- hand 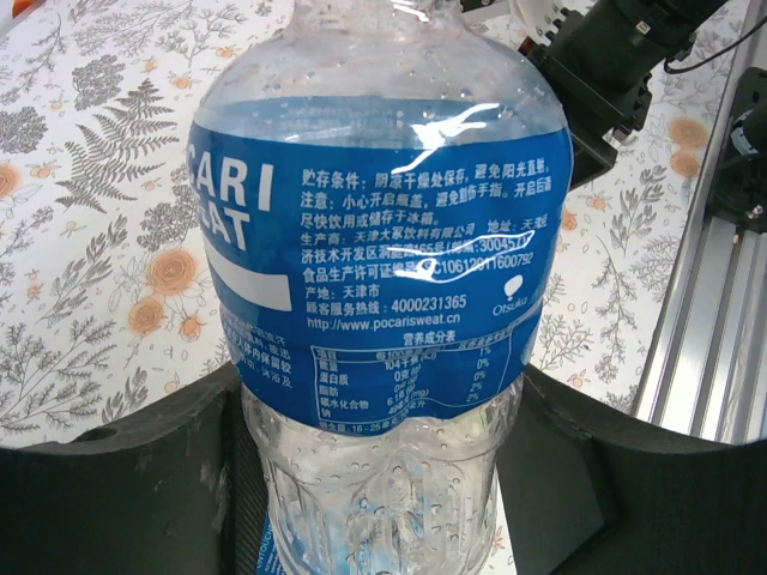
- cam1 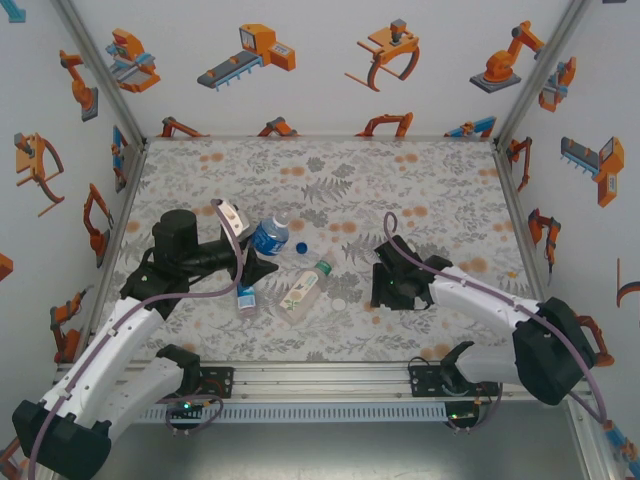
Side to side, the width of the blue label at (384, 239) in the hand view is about 0.051 metres.
